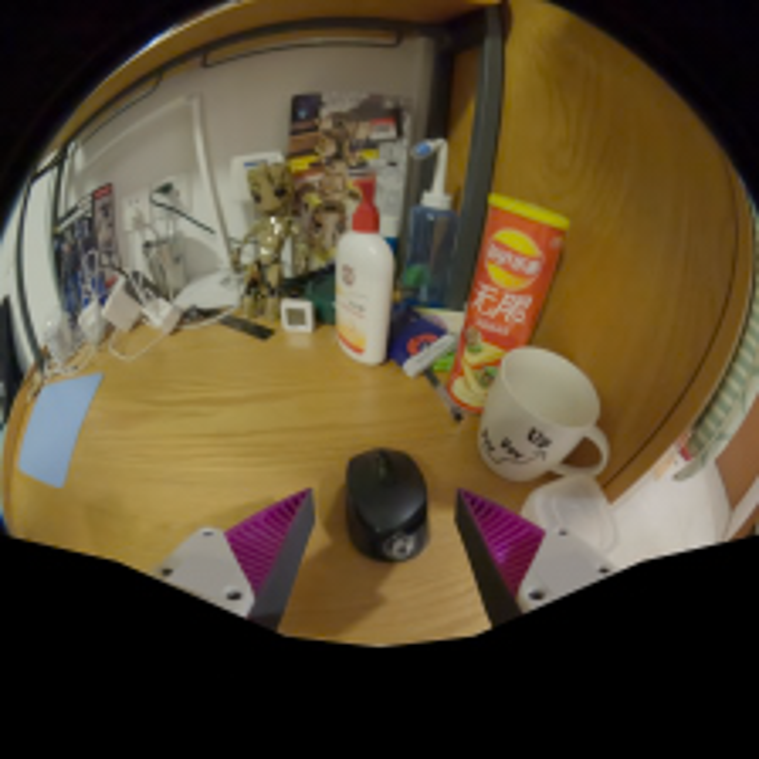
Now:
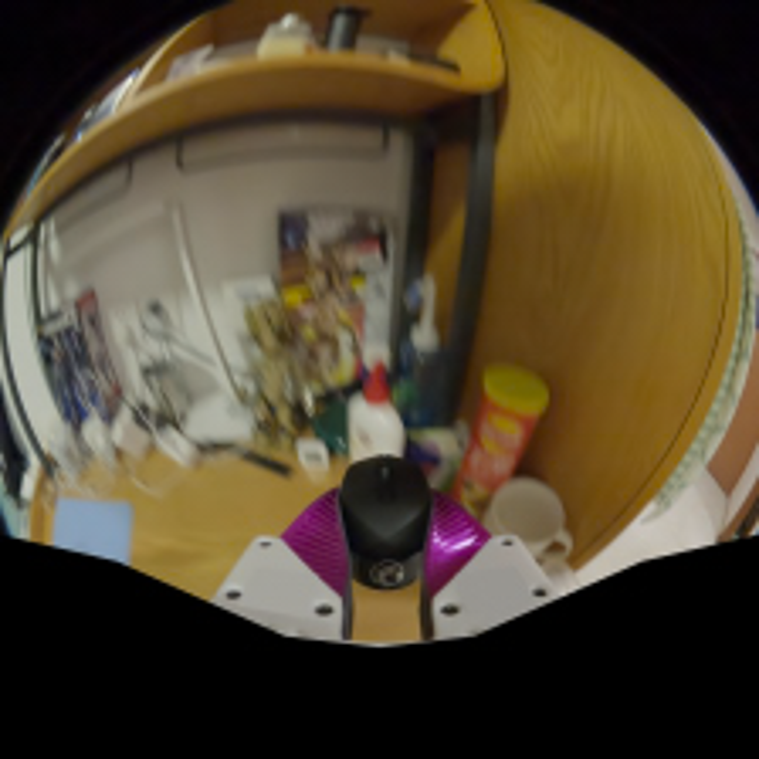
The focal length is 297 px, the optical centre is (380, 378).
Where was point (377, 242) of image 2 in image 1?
[393, 121]
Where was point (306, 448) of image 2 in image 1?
[290, 306]
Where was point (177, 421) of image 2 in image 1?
[170, 295]
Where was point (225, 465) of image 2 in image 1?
[204, 329]
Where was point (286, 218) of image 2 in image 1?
[300, 98]
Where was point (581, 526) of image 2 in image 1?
[619, 431]
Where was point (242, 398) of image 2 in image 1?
[236, 265]
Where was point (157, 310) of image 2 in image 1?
[167, 190]
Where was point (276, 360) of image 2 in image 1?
[274, 220]
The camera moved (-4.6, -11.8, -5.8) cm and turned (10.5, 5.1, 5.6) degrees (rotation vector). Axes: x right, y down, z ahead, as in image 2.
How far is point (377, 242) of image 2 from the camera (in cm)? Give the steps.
Same point in image 1: (393, 121)
Lens distortion: too large to triangulate
Estimated depth ≈ 45.2 cm
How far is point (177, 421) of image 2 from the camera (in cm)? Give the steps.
Same point in image 1: (170, 295)
Lens distortion: too large to triangulate
Estimated depth ≈ 45.7 cm
